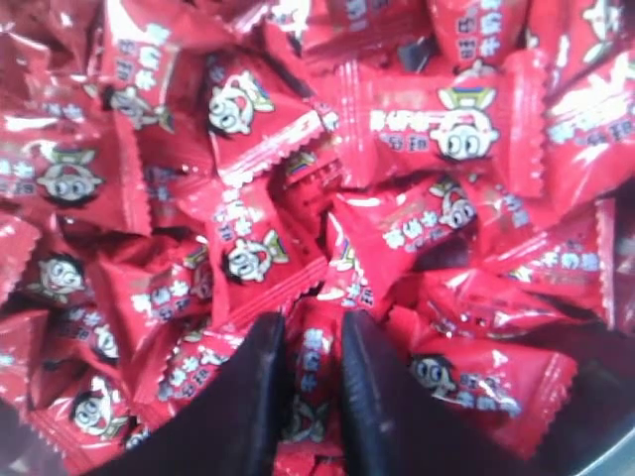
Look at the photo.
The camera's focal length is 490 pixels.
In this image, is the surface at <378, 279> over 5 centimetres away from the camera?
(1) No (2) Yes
(2)
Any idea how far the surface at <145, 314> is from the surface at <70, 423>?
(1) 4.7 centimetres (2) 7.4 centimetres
(1)
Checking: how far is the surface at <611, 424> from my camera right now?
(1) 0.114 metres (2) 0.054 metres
(1)
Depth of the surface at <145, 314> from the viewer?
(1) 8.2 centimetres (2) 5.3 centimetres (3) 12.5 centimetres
(3)
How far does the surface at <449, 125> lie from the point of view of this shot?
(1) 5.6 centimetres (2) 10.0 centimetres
(2)
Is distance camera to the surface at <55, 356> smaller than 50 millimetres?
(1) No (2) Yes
(1)
